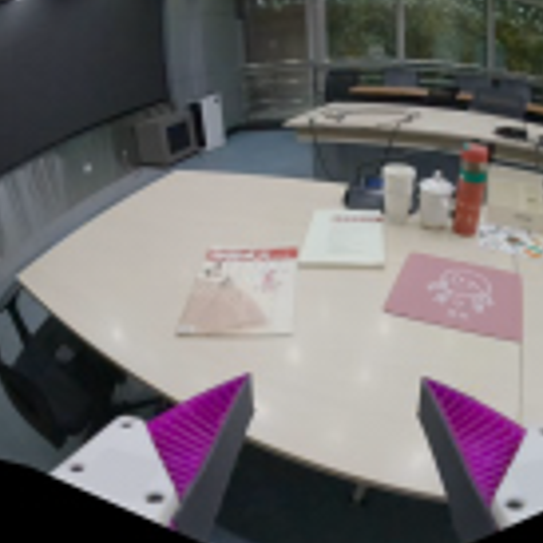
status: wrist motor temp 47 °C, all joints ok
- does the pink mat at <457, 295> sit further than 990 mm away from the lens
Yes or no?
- no
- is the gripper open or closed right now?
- open
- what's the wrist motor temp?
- 47 °C
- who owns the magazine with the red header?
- I can't tell who owns it from the photo.
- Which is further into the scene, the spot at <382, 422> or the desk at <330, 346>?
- The desk at <330, 346> is deeper.
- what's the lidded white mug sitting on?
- the table
